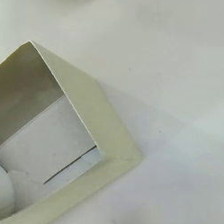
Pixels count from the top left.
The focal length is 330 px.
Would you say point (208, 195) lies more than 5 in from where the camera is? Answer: yes
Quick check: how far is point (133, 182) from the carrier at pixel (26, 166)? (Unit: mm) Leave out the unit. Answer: 99
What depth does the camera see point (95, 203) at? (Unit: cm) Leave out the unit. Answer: 25.3
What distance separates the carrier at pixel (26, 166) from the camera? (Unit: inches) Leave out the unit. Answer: 11.0
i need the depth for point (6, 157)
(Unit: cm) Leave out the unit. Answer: 29.0
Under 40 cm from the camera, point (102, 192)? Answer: yes
